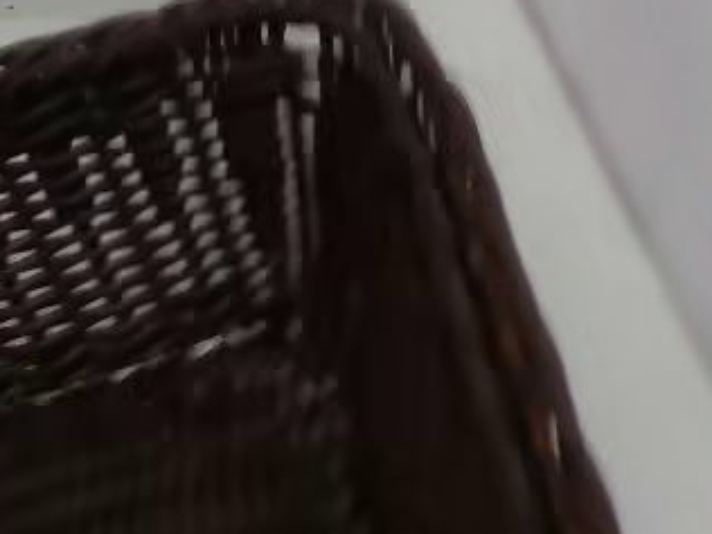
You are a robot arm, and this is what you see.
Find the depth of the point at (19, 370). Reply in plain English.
I'd estimate 462 mm.
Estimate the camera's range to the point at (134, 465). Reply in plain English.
The point at (134, 465) sits about 457 mm away.
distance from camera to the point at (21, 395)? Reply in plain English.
Approximately 466 mm.
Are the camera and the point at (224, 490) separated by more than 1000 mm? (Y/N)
N
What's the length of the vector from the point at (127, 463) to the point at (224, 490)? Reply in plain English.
~34 mm
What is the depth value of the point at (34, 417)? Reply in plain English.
About 464 mm.
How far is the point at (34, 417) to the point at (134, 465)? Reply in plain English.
They're about 39 mm apart.
